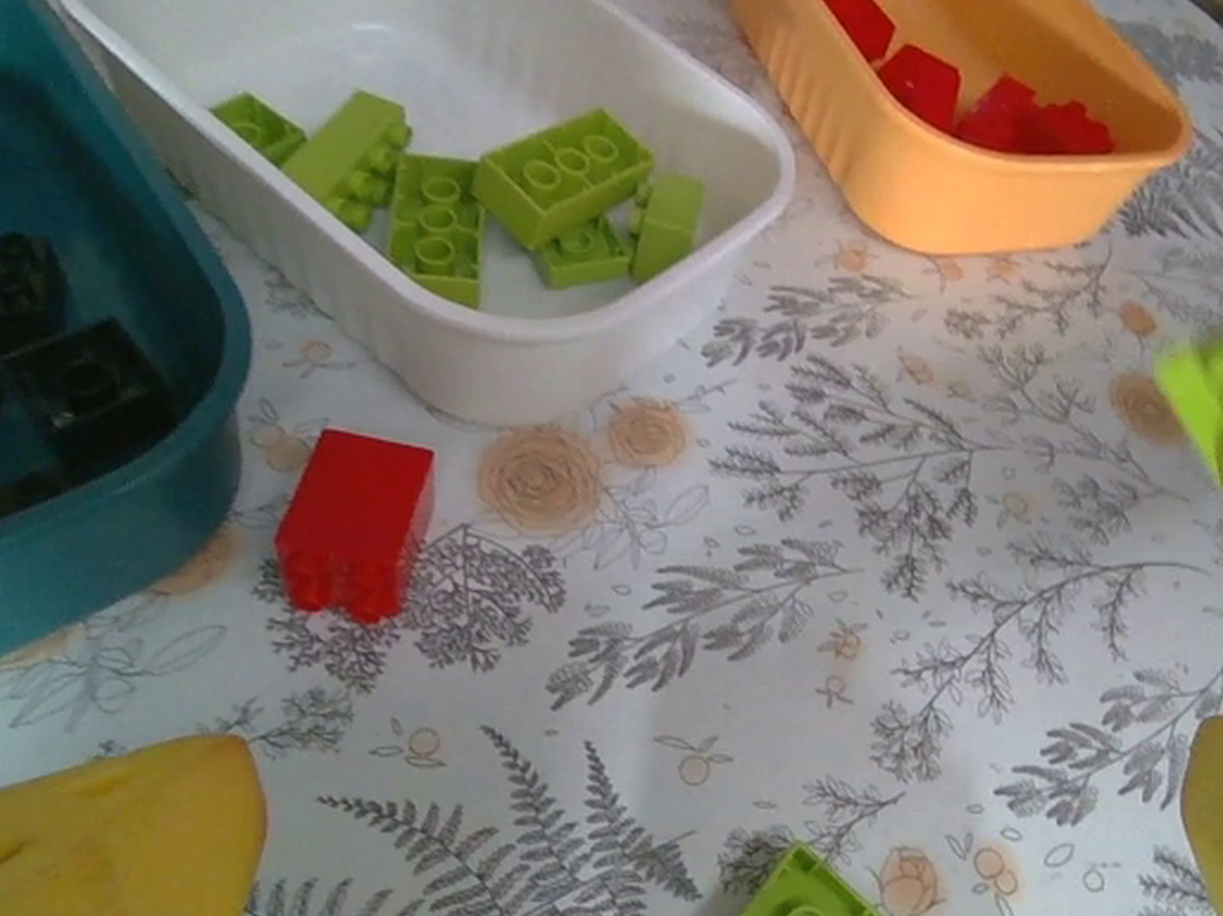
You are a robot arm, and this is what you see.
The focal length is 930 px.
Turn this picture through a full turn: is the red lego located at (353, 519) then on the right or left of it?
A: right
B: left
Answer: B
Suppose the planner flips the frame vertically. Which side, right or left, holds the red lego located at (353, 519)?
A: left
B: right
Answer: A
